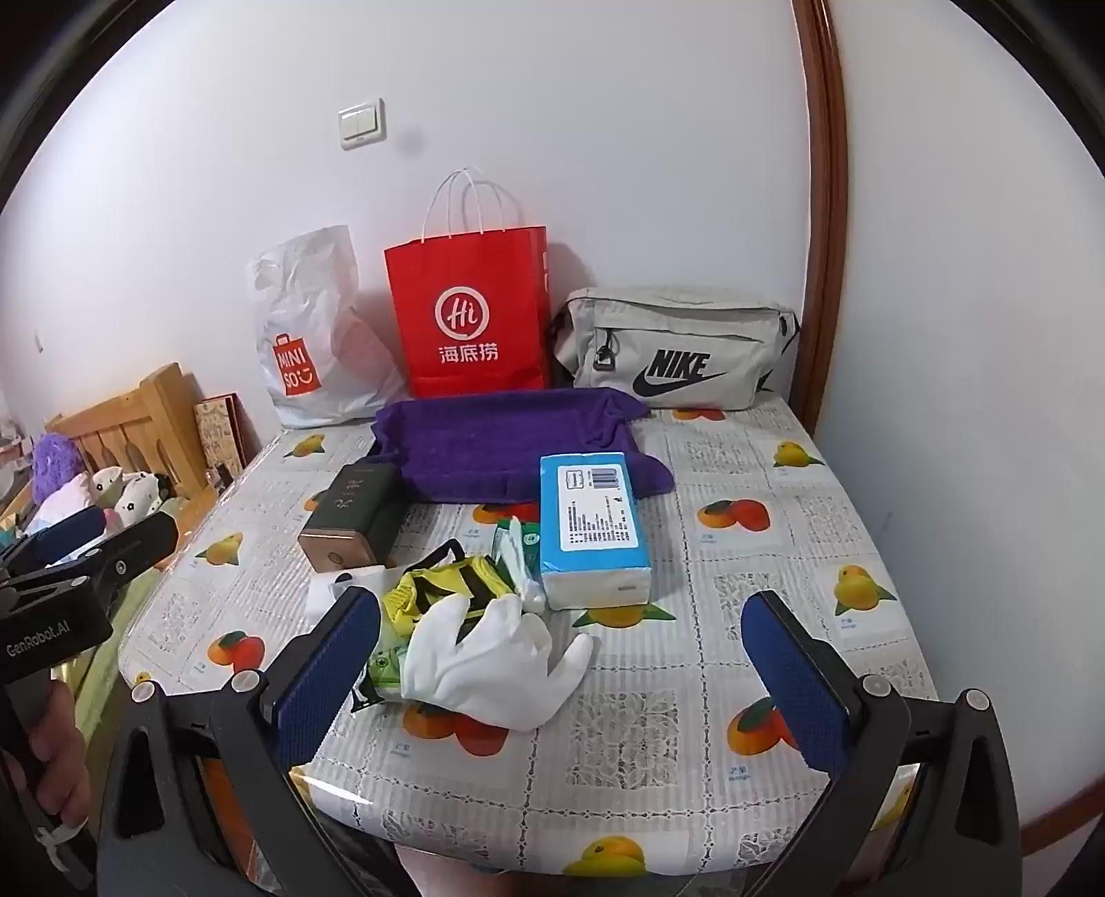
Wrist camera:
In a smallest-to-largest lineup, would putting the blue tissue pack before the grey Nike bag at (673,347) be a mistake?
no
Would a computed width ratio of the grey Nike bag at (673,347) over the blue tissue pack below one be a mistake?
yes
